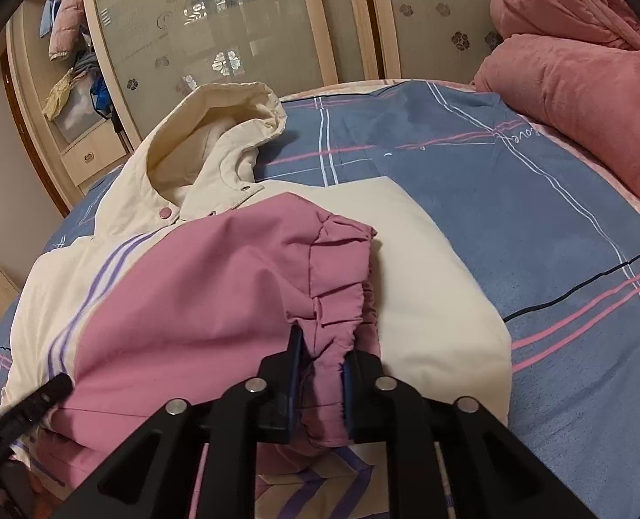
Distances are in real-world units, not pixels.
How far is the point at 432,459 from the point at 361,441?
2.5 centimetres

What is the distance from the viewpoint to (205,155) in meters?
0.35

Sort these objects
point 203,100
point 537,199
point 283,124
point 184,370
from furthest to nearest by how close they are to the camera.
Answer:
point 283,124 > point 203,100 > point 537,199 > point 184,370

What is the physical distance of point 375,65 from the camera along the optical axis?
2.392ft

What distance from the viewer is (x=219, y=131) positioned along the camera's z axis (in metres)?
0.37

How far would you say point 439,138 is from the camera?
36.5 cm

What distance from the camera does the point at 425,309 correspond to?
123 millimetres

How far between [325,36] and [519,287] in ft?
2.87

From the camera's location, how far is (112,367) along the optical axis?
106 millimetres

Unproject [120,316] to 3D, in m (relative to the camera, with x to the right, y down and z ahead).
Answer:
(-0.104, 0.029, 0.110)

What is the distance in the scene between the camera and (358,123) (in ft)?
1.50

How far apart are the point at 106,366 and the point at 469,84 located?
111.9 cm

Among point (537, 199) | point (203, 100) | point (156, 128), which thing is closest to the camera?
point (537, 199)

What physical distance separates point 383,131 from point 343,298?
387 mm

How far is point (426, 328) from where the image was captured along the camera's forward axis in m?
0.12

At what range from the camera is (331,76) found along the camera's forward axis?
2.409ft

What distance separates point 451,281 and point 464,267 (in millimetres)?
19

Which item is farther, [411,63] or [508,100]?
[411,63]

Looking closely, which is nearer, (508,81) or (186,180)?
(186,180)

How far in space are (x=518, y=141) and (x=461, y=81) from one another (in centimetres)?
64.5

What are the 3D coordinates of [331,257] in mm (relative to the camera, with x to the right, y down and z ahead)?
(5, -1, 126)

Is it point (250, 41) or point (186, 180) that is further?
point (250, 41)

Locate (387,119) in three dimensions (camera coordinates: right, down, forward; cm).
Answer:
(12.3, -25.8, 43.8)
